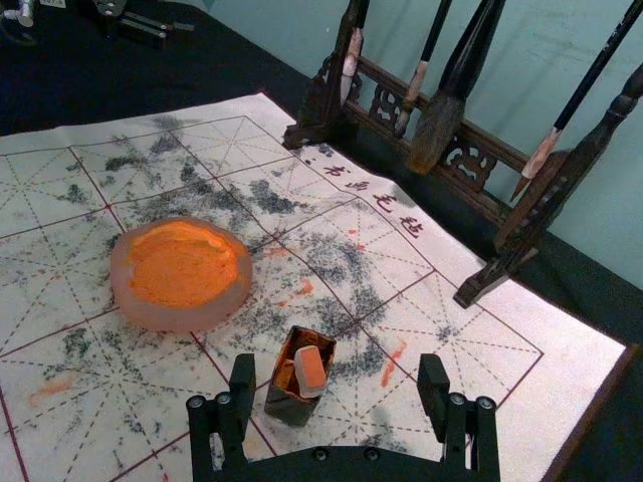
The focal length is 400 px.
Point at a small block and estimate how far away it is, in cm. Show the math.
Position in the image: (308, 366)
Edge pixels: (304, 347), (315, 395)
Span in the image = √((315 - 304)² + (395 - 347)²) = 49 px
Actual span ≈ 2.3 cm
Distance = focal length · actual span / span in the image = 400 · 2.3 / 49 = 18.8 cm
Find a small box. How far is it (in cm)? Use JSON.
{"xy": [288, 407], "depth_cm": 20.6}
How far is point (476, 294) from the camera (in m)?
0.30
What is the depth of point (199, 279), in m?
0.27
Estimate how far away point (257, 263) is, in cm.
30.6
